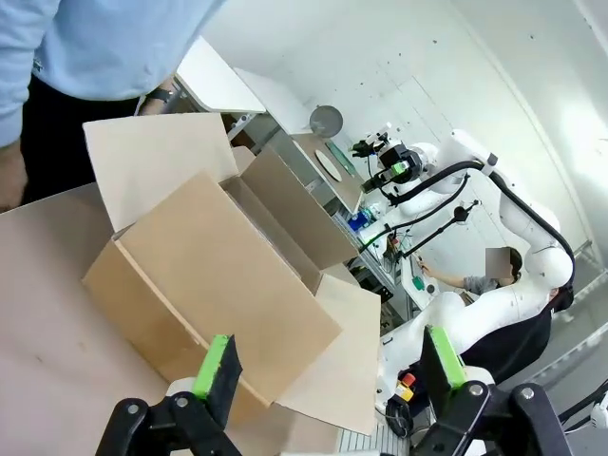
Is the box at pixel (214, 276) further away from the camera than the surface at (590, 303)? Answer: No
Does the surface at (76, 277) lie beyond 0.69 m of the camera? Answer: No
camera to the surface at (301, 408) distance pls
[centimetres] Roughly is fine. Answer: 35 cm.
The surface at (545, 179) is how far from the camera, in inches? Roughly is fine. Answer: The surface at (545, 179) sits about 108 in away.
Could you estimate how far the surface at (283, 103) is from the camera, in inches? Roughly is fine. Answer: Somewhere near 91 in.
